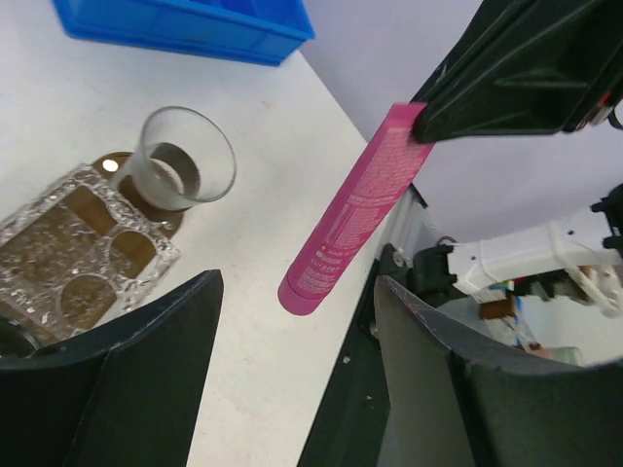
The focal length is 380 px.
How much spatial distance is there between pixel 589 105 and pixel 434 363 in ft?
0.536

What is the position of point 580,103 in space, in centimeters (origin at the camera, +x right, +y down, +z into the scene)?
(12.3, -6.1, 17.1)

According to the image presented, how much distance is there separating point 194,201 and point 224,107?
282 millimetres

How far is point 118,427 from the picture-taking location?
0.073 metres

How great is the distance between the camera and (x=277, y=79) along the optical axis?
63.9 centimetres

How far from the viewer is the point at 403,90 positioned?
0.729m

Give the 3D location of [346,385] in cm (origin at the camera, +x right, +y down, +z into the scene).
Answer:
(5.2, 21.0, 54.2)

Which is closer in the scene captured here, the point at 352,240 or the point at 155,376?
the point at 155,376

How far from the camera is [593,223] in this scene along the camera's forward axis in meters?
0.445

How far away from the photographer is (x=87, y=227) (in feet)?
0.857

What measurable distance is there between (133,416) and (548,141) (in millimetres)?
805

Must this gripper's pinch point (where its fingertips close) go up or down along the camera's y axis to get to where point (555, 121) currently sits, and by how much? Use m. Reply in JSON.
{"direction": "up", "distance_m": 0.072}

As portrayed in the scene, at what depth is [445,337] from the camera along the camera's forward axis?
8.4 cm

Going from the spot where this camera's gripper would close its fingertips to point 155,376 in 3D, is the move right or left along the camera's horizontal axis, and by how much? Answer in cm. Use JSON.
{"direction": "left", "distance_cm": 3.1}

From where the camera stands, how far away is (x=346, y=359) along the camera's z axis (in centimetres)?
55.9

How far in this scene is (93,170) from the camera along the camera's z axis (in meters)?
0.273

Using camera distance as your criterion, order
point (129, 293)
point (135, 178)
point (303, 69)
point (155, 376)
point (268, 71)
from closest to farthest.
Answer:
point (155, 376) → point (129, 293) → point (135, 178) → point (268, 71) → point (303, 69)

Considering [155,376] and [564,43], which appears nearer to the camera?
[155,376]

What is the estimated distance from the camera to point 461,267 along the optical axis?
0.546 meters

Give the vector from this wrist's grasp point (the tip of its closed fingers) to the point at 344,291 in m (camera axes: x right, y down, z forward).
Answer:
(0.059, 0.067, 0.452)

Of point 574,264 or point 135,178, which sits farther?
point 574,264

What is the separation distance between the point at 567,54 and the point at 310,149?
19.65 inches

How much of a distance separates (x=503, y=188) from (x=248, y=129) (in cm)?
54.5

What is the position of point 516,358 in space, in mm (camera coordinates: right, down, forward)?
(38, 22, 70)

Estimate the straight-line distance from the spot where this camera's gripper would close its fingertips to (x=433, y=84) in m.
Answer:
0.098

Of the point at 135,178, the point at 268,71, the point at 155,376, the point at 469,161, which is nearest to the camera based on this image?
the point at 155,376

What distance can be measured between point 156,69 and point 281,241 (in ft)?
0.887
